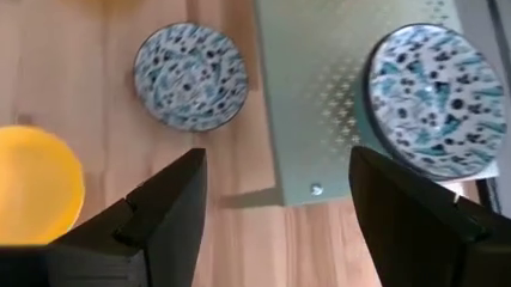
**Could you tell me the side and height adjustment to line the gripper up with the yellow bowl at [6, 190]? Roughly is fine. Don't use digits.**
Left nine inches and down six inches

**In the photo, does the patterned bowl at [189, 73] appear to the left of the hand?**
Yep

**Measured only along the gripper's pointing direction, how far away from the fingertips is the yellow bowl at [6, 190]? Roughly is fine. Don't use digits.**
Nine inches

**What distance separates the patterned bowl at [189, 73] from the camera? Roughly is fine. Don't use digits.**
Eighteen inches

